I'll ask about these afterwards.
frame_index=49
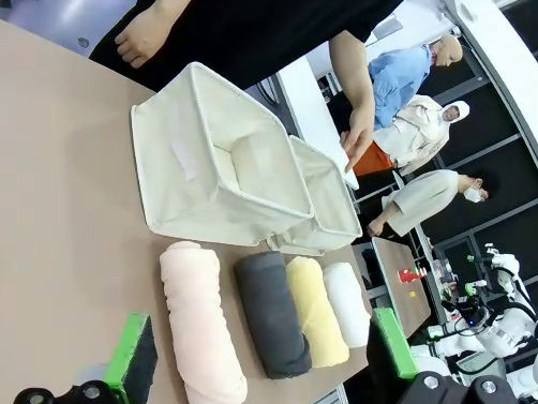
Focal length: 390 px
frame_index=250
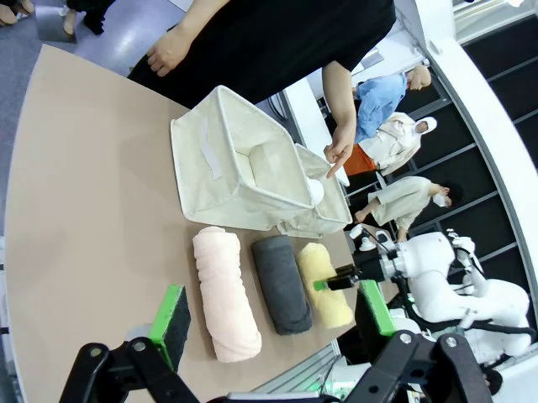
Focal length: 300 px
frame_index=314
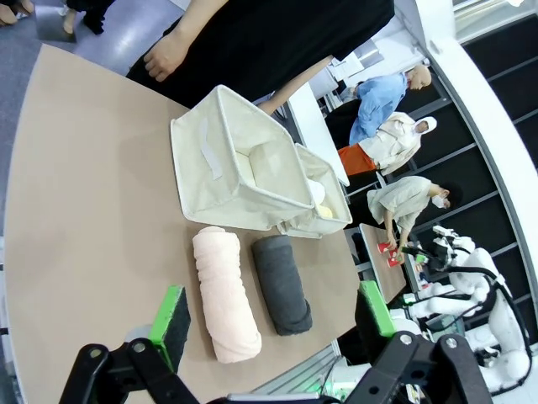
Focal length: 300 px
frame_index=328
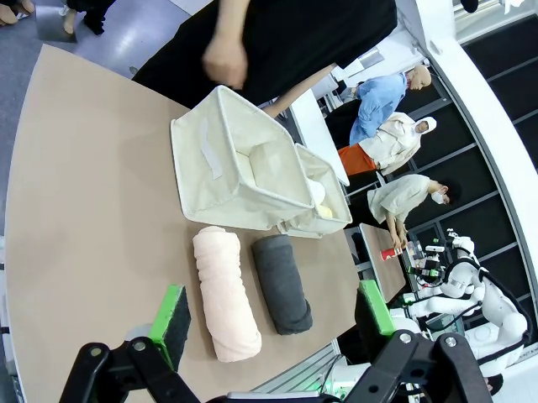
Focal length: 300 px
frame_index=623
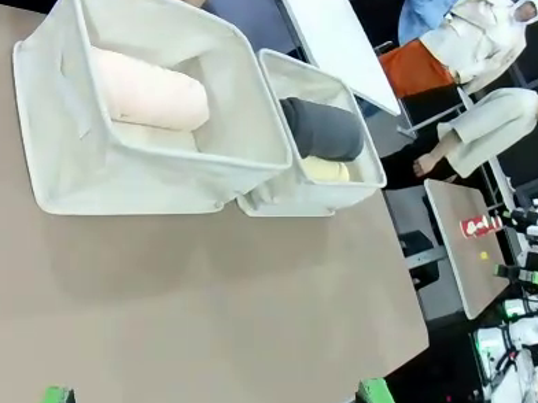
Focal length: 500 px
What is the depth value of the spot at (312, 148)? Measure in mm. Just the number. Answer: 727
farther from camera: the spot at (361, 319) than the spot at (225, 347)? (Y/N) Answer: Y.
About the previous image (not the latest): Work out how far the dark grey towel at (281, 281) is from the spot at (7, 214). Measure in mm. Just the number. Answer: 481
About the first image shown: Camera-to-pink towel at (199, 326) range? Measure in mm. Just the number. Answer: 432
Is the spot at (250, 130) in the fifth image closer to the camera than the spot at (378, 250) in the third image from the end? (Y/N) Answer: Y.
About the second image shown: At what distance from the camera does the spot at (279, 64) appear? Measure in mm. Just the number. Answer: 660
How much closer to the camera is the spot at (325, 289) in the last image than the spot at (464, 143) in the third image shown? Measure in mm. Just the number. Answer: 2743
